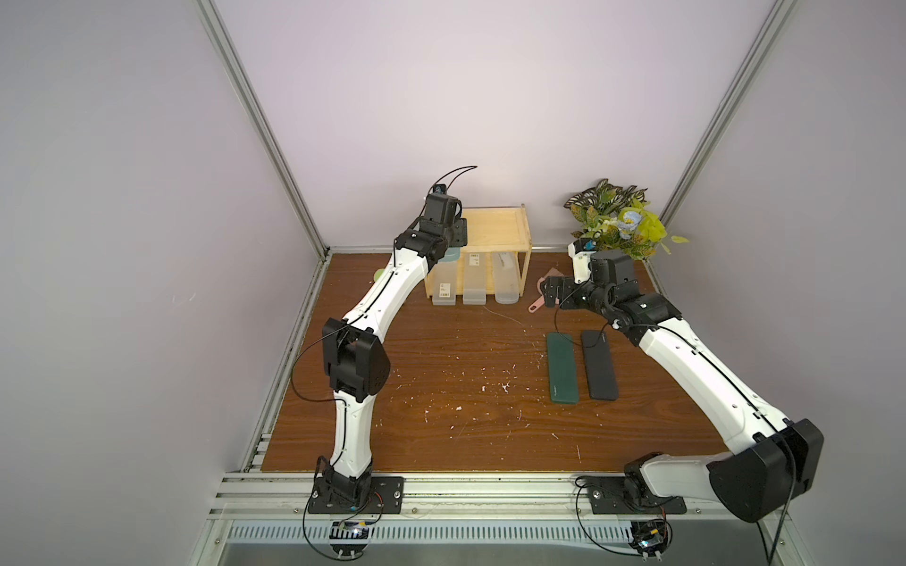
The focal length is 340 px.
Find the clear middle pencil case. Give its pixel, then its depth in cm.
(474, 265), 113.4 cm
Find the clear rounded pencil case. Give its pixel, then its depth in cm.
(505, 265), 114.6 cm
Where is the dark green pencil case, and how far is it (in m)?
(562, 364), 0.947 m
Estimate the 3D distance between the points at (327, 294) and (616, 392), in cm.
91.5
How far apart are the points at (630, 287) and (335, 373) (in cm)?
51.5
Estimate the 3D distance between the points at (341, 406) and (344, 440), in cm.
7.6
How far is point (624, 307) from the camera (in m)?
0.542
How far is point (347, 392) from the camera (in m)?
0.576
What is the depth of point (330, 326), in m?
0.533
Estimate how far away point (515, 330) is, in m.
1.022
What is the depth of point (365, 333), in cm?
52.2
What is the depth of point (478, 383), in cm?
91.6
